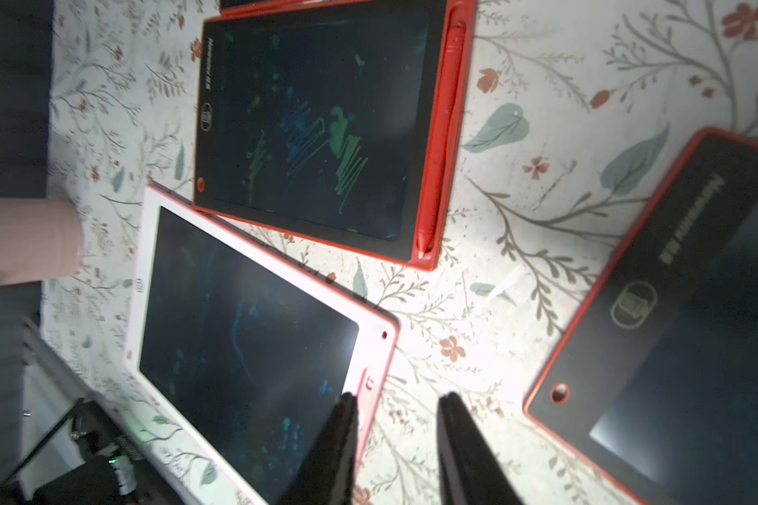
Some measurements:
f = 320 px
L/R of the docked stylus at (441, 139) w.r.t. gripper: right
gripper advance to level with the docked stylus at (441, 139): 11.1 cm
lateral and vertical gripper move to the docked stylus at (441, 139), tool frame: 1.9 cm right / 5.3 cm up
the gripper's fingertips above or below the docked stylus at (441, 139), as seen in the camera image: below
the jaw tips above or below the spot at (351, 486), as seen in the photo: above
